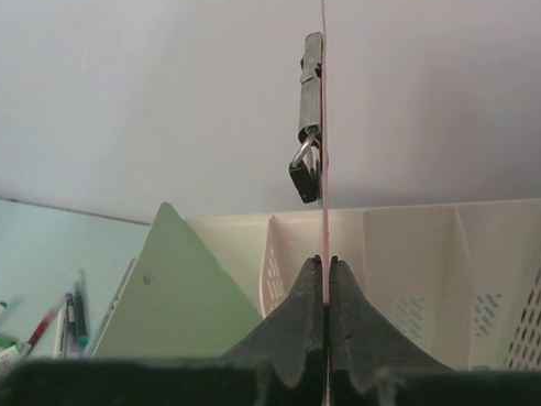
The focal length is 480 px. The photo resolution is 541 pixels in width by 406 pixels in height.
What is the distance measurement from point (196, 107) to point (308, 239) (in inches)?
10.99

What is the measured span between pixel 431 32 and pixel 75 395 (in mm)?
472

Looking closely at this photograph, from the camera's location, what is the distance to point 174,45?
566 millimetres

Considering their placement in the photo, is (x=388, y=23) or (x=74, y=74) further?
(x=74, y=74)

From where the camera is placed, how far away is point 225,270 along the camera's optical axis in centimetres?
47.1

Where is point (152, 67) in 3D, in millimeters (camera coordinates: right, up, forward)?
(-141, 164, 601)

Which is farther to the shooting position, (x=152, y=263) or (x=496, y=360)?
(x=496, y=360)

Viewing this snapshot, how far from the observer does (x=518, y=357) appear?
47.4 centimetres

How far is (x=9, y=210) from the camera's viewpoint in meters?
0.928

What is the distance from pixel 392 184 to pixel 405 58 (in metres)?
0.171

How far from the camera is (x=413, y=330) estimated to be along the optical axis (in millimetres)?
495

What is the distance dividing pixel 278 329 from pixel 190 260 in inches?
13.39

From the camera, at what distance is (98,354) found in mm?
311

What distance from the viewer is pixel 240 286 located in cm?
49.0

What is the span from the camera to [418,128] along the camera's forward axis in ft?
1.692

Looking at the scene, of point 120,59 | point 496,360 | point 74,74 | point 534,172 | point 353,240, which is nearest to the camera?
point 353,240

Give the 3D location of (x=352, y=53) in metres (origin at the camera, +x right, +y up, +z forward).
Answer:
(0.085, 0.154, 0.485)

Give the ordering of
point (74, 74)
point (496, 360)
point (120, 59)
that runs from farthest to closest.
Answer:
point (74, 74), point (120, 59), point (496, 360)

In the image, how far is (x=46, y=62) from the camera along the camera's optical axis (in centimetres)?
66.5

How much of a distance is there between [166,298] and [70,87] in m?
0.421

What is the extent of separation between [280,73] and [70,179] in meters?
0.468

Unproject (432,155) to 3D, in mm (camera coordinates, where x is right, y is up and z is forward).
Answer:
(188, 55, 533)

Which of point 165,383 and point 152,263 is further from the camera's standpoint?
point 152,263
